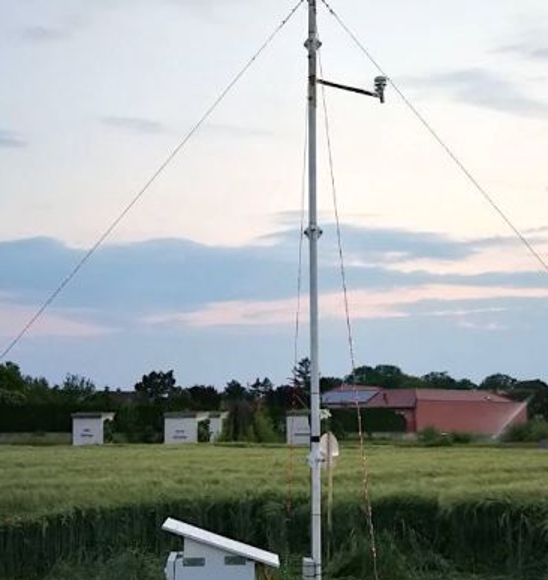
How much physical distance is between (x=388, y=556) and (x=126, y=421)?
2495 centimetres

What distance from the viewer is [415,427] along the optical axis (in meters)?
35.6

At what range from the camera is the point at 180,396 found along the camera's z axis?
1752 inches

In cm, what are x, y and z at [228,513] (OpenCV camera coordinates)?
(-59, 290, 1413)

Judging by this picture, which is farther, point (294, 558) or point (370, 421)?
point (370, 421)

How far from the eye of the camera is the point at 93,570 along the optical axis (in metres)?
12.7

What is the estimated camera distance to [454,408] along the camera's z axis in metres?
35.9

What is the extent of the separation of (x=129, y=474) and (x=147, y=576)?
548 cm

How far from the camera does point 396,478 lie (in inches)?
663

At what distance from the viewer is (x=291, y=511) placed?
14.1 meters

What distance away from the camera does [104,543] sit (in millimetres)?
13492

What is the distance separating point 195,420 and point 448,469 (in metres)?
17.8

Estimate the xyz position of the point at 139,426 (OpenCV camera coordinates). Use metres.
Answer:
(-4.60, 4.65, 36.99)

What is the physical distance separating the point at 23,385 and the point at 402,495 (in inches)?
1238

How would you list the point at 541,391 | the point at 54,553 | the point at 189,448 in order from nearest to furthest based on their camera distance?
the point at 54,553 < the point at 189,448 < the point at 541,391

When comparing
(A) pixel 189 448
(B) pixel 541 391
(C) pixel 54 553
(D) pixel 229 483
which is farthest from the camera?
(B) pixel 541 391

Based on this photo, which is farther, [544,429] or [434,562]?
[544,429]

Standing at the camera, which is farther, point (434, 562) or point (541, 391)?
point (541, 391)

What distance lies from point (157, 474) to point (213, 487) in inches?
109

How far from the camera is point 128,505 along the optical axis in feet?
45.5

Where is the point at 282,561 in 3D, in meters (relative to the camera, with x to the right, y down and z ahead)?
(0.11, 3.37, 13.55)

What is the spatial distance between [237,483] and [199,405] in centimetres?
2661

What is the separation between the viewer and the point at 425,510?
45.5 ft
